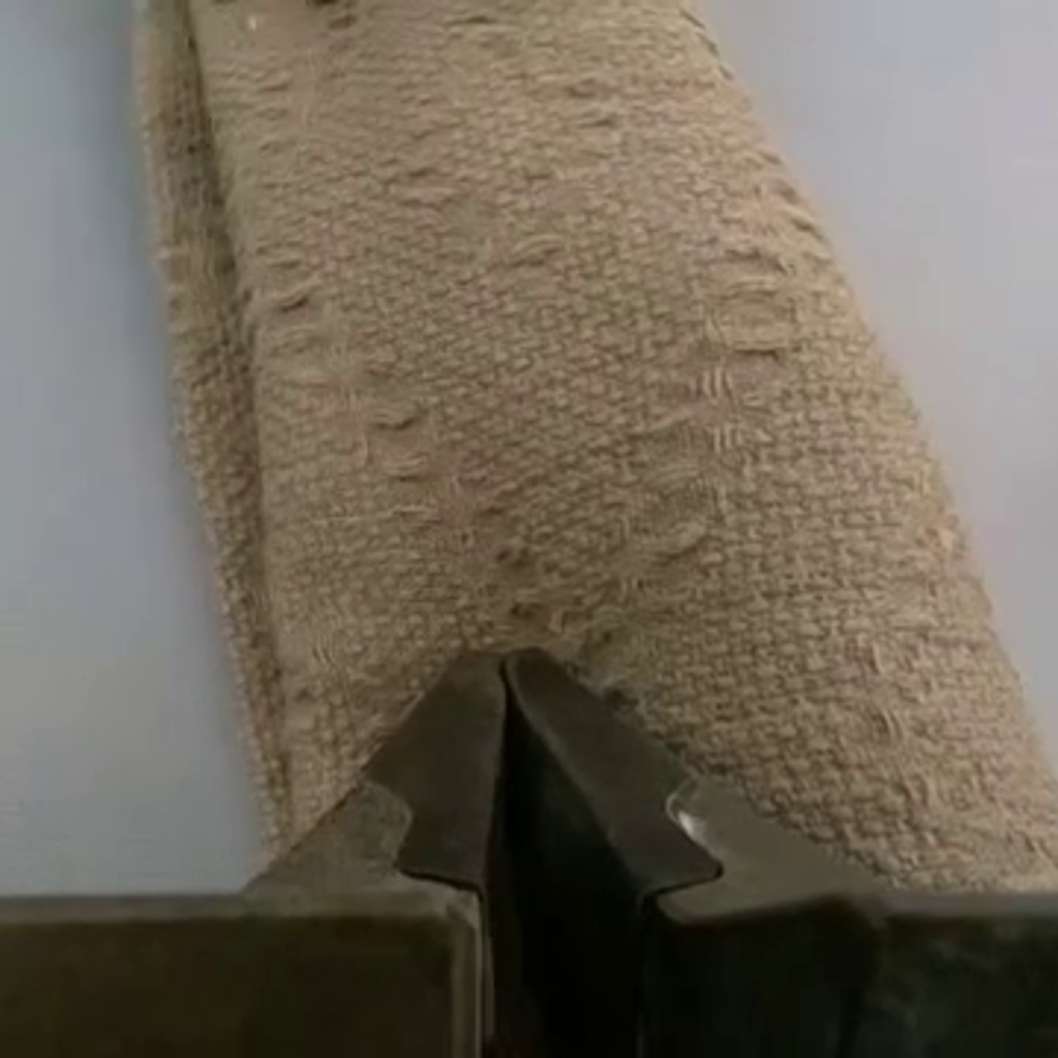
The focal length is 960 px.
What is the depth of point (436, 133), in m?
0.121
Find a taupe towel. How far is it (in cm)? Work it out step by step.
Pixel: (553, 436)
Edges: (201, 495), (909, 403)
Size in the image = sqrt((909 - 201)**2 + (495 - 403)**2) = 714 px
Physical size ~ 8.6 cm
Distance from the camera = focal length * physical size / size in the image = 960 * 8.6 / 714 = 11.6 cm
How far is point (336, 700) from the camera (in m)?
0.106
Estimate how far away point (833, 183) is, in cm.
16.9
